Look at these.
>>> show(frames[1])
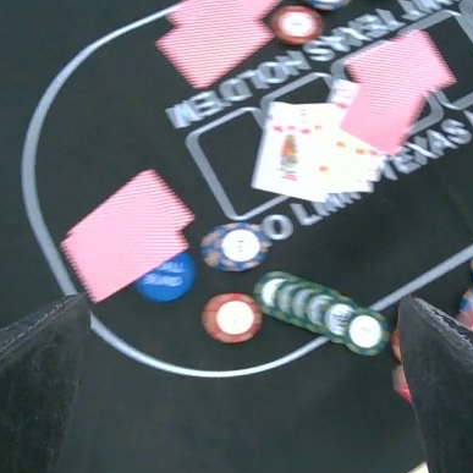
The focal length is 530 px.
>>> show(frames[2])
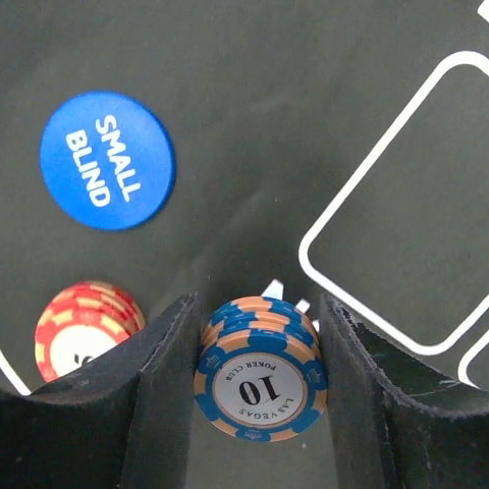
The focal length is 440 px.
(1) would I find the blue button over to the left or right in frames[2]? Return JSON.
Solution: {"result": "left"}
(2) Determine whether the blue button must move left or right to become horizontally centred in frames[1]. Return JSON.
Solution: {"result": "right"}
